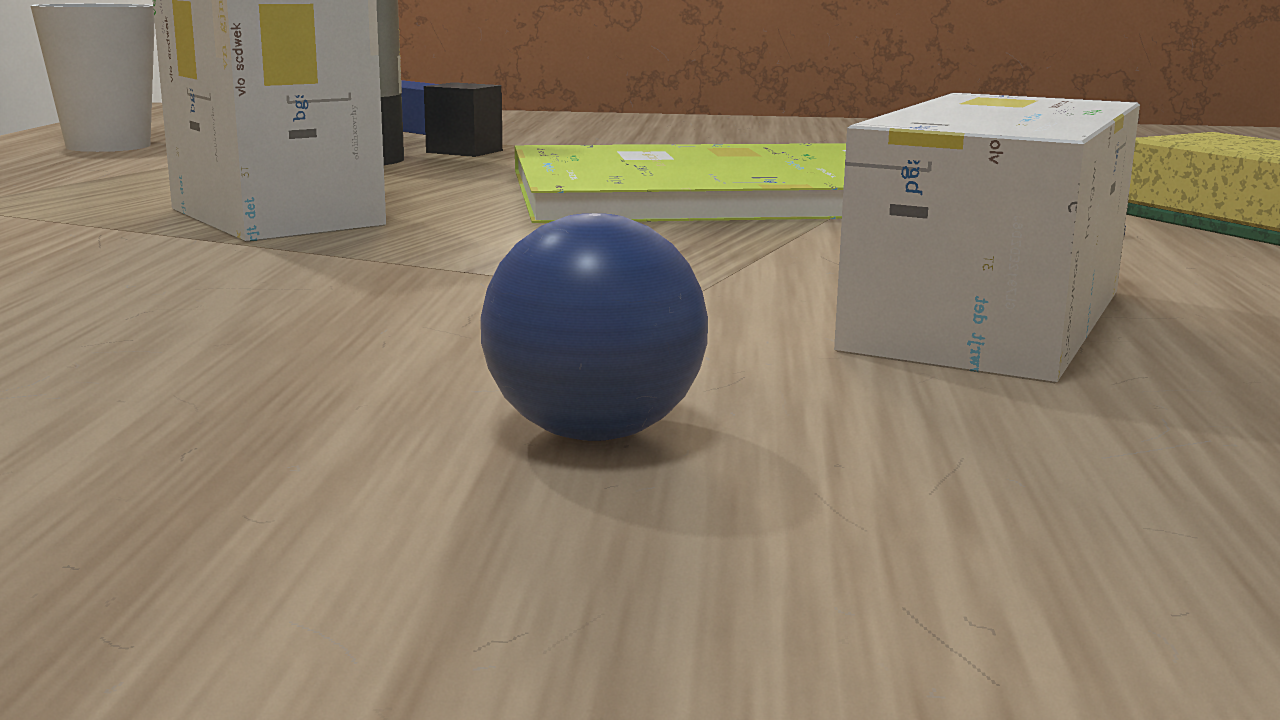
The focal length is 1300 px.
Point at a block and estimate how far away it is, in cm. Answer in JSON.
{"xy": [463, 119], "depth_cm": 80.6}
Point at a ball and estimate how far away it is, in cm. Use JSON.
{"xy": [594, 327], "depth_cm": 29.7}
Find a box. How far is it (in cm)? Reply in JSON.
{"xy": [983, 231], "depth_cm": 37.6}
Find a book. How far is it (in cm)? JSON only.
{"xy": [683, 181], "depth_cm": 63.2}
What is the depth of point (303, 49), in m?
0.55
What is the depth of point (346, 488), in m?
0.30
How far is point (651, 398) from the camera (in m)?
0.31
